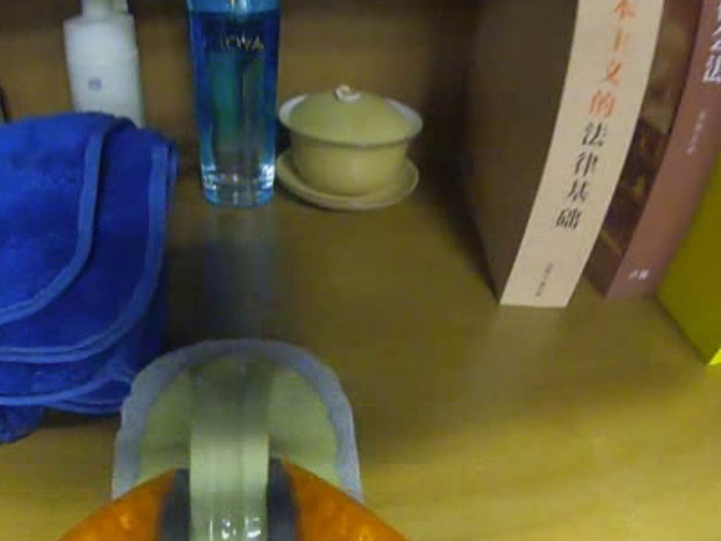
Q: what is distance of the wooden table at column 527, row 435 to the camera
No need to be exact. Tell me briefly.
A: 25 cm, roughly.
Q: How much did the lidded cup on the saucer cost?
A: Can't tell from a photo.
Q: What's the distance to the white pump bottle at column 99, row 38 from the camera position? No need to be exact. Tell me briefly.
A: Depth: 31 cm.
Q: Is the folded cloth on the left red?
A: No, the folded cloth is blue.
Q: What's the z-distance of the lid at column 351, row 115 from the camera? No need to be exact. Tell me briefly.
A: Approximately 34 cm.
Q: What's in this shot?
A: A wooden surface with a folded blue cloth, a white bottle, a blue bottle, a lidded cup on a saucer, some upright books on the right, and a pale rounded object by the orange gripper fingers.
